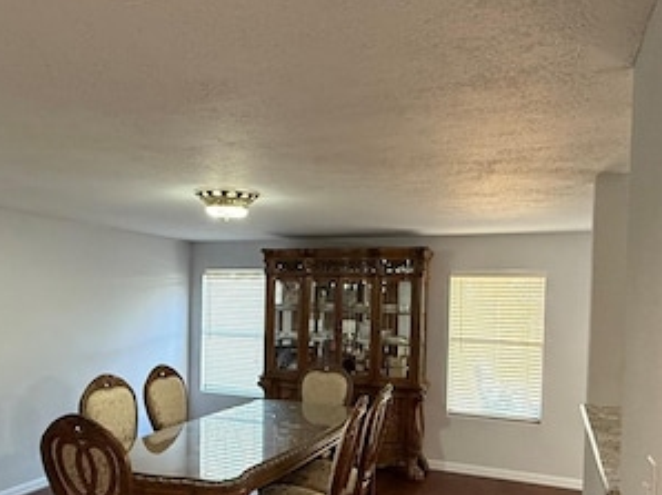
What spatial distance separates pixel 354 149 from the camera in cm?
253

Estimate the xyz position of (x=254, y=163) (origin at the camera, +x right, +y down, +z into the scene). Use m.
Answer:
(-0.35, -0.36, 2.76)

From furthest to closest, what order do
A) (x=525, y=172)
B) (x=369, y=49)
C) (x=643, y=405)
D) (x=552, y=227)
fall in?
(x=552, y=227) → (x=525, y=172) → (x=369, y=49) → (x=643, y=405)

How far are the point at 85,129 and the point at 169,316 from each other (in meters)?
4.15

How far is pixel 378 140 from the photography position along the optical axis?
2385 mm

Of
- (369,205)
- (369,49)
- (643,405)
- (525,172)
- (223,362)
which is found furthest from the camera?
(223,362)

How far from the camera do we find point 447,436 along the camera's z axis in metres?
5.37

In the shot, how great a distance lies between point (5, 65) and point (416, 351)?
13.8 ft

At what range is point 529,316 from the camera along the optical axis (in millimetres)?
5218

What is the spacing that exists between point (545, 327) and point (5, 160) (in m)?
4.24

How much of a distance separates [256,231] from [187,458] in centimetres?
291

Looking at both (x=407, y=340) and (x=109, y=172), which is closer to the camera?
(x=109, y=172)

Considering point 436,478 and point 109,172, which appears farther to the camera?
point 436,478

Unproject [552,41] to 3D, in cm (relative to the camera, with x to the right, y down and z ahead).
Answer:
(53, -48, 153)

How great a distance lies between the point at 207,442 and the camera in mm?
3391

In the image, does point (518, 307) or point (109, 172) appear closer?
point (109, 172)

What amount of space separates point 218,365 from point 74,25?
525cm

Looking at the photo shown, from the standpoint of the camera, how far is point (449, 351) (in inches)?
214

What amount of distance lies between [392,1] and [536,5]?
309 mm

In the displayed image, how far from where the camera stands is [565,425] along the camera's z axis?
502 centimetres

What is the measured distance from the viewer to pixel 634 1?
4.39 feet

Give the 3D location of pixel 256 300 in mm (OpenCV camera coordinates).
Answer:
(-790, 594, 6266)

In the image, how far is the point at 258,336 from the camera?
6224mm
